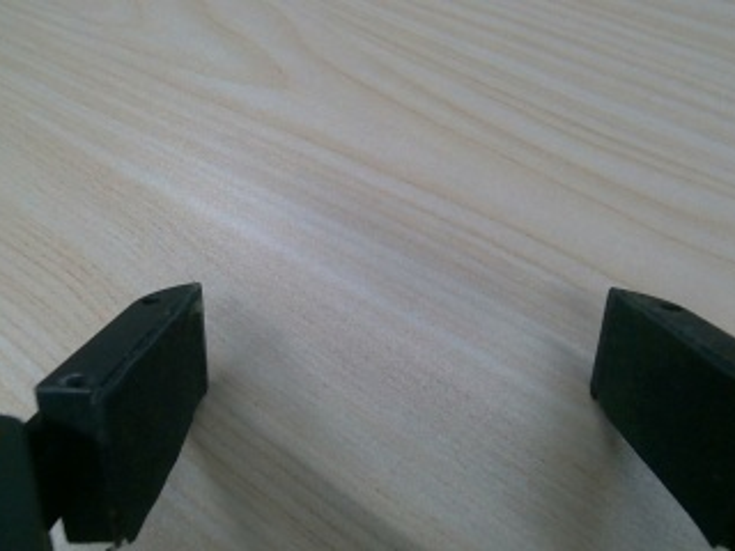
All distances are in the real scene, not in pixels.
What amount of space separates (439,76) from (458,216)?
5.1cm

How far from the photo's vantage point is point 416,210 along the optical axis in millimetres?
127

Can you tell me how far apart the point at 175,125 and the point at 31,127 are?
0.133 ft

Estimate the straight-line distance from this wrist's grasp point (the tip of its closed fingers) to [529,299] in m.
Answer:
0.032

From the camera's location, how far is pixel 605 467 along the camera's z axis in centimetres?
9.8

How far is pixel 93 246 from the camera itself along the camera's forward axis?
118 mm

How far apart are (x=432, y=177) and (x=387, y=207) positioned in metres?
0.016

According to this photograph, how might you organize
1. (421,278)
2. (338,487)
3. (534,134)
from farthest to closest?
(534,134)
(421,278)
(338,487)

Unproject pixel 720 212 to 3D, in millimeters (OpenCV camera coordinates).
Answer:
(89, -16, 129)

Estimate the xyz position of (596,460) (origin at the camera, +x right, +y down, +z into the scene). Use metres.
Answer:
(0.045, 0.036, 0.099)

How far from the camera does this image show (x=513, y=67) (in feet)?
0.504

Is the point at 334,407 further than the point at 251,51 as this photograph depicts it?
No

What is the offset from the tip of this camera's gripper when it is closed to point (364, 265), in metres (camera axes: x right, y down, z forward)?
(-0.006, -0.009, 0.006)

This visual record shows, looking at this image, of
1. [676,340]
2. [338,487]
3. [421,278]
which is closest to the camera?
[676,340]

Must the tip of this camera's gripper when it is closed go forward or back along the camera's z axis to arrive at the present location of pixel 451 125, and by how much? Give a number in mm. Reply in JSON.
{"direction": "forward", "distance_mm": 28}

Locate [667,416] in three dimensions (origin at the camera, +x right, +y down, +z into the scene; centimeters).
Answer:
(4.3, 2.0, 7.2)

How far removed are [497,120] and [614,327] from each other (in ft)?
0.260

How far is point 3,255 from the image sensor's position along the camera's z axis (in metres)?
0.116

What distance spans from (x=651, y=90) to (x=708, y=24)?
42 millimetres

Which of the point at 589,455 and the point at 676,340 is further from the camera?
the point at 589,455

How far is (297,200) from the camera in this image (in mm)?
127

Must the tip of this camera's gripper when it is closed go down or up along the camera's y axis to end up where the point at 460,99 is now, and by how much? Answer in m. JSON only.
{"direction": "up", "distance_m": 0.058}

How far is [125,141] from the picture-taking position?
135 mm

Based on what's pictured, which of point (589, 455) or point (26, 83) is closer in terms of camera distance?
point (589, 455)

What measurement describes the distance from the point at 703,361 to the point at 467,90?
0.349ft

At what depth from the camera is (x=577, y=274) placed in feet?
0.391

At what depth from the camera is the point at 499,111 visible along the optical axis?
0.474 feet
